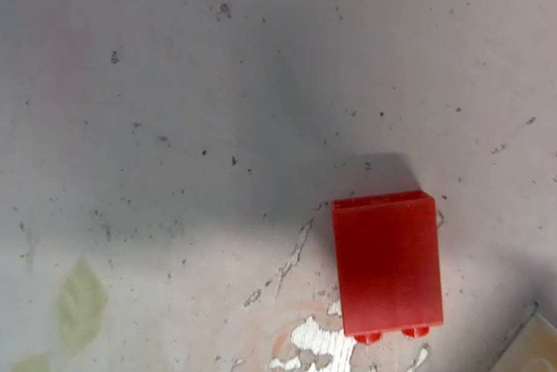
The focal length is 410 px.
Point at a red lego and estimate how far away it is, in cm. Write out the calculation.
Position in the image: (384, 228)
Endpoints: (381, 195), (396, 330)
Size in pixels = sqrt((396 - 381)**2 + (330 - 195)**2) = 136 px
Physical size ~ 4.0 cm
Depth = focal length * physical size / size in pixels = 410 * 4.0 / 136 = 12.1 cm
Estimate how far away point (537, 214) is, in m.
0.142
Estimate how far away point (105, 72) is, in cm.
13.0
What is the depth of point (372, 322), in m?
0.128
